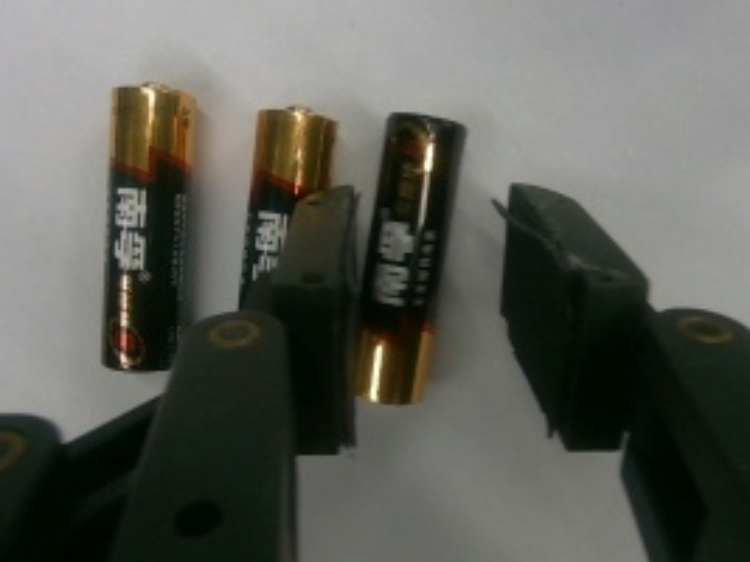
Input: From the image, estimate how long the black-and-gold AA battery seen at (x=153, y=110) really is. Give it in cm. A rough figure will do. Digits only.
Output: 5
